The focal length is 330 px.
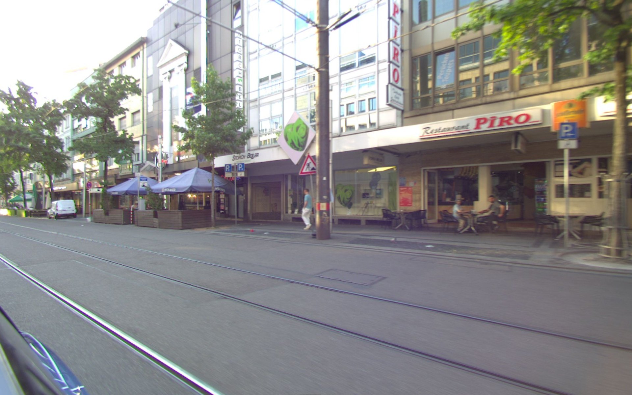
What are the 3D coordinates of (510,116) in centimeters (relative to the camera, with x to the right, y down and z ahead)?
(583, -227, 960)

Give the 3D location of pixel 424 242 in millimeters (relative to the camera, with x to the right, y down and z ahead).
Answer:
(3543, 1389, 10238)

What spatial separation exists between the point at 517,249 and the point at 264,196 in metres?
16.7

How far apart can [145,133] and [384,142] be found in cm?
2728

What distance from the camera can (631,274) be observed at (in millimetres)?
5949

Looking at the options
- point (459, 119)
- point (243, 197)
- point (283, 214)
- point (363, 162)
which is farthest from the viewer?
point (243, 197)

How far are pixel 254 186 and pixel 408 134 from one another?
1279 cm

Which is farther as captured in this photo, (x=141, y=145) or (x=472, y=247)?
(x=141, y=145)

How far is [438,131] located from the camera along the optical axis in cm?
1092

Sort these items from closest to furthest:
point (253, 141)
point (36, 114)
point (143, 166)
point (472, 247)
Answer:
point (472, 247), point (253, 141), point (143, 166), point (36, 114)

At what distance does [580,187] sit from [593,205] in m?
0.64

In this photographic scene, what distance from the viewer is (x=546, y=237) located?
10364 mm

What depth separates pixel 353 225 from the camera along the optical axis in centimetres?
1622

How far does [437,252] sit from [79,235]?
16.1 m

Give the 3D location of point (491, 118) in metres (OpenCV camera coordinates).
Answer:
(5.45, -2.31, 9.94)

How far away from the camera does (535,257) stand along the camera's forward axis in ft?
24.9

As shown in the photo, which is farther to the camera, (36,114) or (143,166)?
(36,114)

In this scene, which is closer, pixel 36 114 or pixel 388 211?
pixel 388 211

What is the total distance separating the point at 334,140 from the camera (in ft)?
45.1

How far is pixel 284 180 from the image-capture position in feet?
64.5

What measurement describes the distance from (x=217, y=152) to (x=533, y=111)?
1342 cm

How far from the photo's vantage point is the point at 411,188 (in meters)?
14.4

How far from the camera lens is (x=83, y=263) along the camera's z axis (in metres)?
8.28
